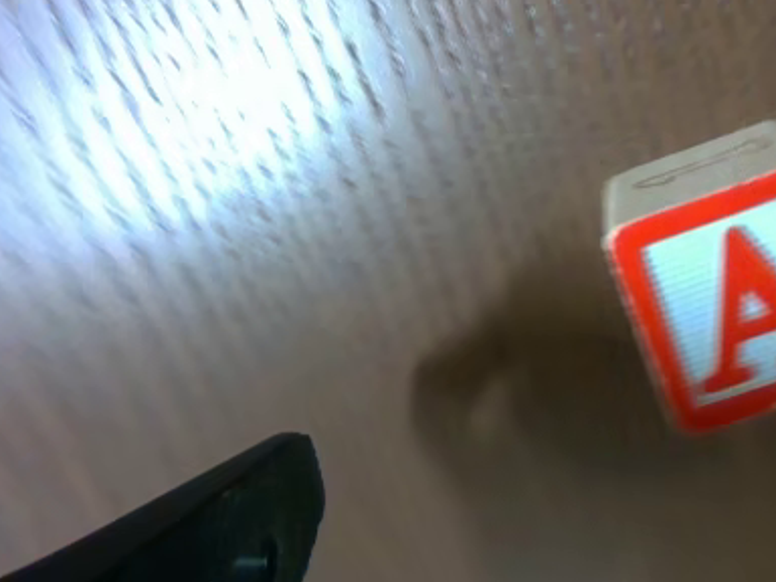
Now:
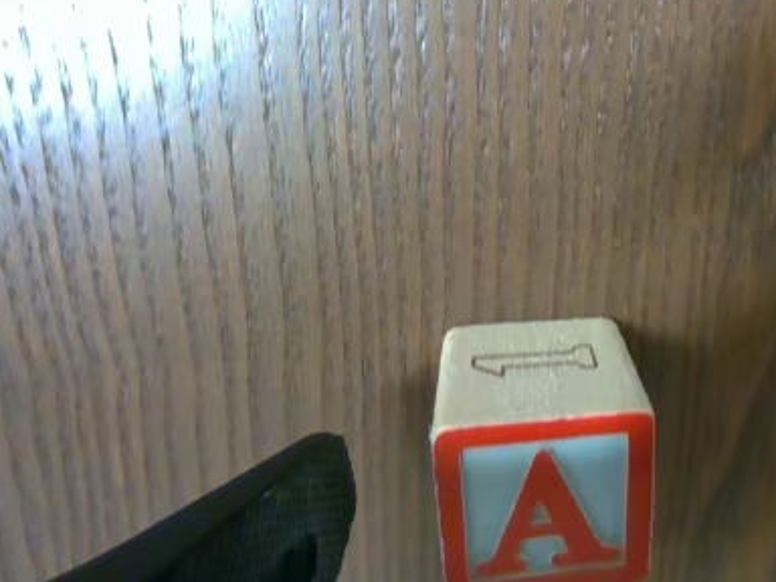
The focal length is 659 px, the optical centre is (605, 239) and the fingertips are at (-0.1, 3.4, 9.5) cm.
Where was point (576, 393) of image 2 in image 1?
[753, 167]
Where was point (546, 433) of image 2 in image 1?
[728, 207]
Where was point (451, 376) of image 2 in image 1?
[617, 201]
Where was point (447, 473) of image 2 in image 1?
[635, 278]
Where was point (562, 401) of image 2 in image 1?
[739, 176]
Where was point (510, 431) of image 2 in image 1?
[687, 213]
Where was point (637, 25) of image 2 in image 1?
out of view
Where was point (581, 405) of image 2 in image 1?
[760, 171]
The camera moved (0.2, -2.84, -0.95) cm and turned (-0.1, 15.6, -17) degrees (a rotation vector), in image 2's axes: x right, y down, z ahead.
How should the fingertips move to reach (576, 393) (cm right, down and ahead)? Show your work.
Match in image 1: (753, 167)
Lens distortion: small
Corrected for the turn = (753, 167) rotated by (0.1, -15.6, 17) degrees = (588, 187)
Disparity in y = 187 - 393 = -206 px
Pixels from centre = 187 - 239 = -52 px
Depth = (focal length × move down - pixels from centre × move ahead) / disparity = (659 × (-2.84) - (-52) × (-0.95)) / (-206) = (-1871.56 - 49.4) / (-206) = -1920.96 / (-206) = 9.3 cm
Right of the camera = (x - centre x) × depth / focal length = (576 - 605) × 9.3 / 659 = -0.4 cm
Down from the camera = (y - centre y) × depth / focal length = (393 - 239) × 9.3 / 659 = 2.2 cm
Offset = (right, down, depth) - fingertips = (-0.4, 2.2, 9.3) - (-0.1, 3.4, 9.5) = (-0.3, -1.2, -0.2) cm
If I closed now, would that point be between the fingertips? maybe
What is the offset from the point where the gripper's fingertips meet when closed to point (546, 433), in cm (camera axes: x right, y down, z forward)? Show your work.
Match in image 1: (728, 207)
Lens distortion: small
Corrected for the turn = (728, 207) rotated by (0.1, -15.6, 17) degrees = (554, 217)
Disparity in y = 217 - 433 = -216 px
Pixels from centre = 217 - 239 = -22 px
Depth = (focal length × move down - pixels from centre × move ahead) / disparity = (659 × (-2.84) - (-22) × (-0.95)) / (-216) = (-1871.56 - 20.9) / (-216) = -1892.46 / (-216) = 8.8 cm
Right of the camera = (x - centre x) × depth / focal length = (546 - 605) × 8.8 / 659 = -0.8 cm
Down from the camera = (y - centre y) × depth / focal length = (433 - 239) × 8.8 / 659 = 2.6 cm
Offset = (right, down, depth) - fingertips = (-0.8, 2.6, 8.8) - (-0.1, 3.4, 9.5) = (-0.7, -0.8, -0.7) cm
If I closed now, would that point be between the fingertips? maybe
